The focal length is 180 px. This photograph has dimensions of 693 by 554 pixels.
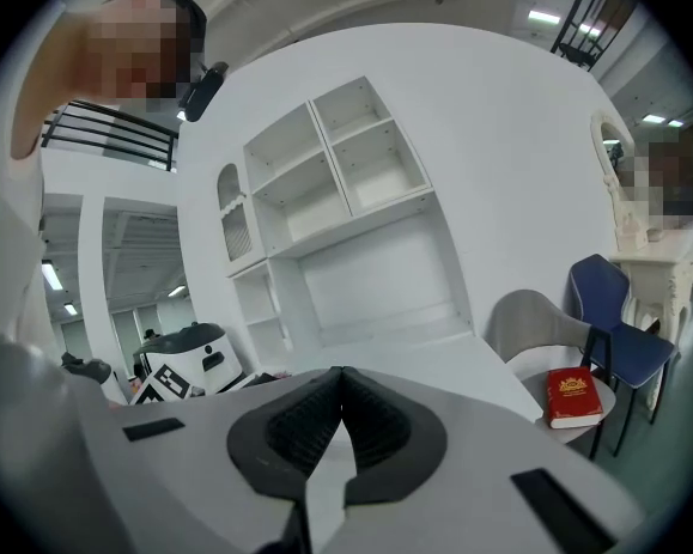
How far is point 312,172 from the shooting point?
29.73 inches

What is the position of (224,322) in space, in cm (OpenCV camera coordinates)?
(-96.5, 36.1, 124.0)

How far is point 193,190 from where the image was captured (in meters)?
1.29

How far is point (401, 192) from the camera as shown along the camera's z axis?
2.553ft

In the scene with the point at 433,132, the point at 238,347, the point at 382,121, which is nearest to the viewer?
the point at 382,121

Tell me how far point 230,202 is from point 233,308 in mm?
758

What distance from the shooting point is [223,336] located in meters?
1.04

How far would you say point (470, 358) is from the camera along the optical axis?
430mm

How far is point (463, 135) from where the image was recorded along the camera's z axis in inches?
25.58

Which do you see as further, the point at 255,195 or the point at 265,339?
the point at 265,339

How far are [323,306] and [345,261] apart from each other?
271 mm

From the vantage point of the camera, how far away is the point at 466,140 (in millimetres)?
650

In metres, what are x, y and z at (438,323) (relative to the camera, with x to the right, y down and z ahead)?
(0.397, 0.200, 0.719)

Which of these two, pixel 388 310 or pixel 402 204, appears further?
pixel 388 310

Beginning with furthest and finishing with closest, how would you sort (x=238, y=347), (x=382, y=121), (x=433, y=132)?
(x=238, y=347) > (x=433, y=132) > (x=382, y=121)

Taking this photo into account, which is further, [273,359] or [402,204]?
[273,359]

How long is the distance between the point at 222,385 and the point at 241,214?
1.00 m

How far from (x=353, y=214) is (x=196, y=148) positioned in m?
2.01

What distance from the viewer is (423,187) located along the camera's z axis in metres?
0.53

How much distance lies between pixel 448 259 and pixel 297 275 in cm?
70.6

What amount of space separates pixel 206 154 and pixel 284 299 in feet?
5.41

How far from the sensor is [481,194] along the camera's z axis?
2.181 ft

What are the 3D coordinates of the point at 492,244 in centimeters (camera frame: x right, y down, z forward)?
(64.8, -14.4, 67.4)
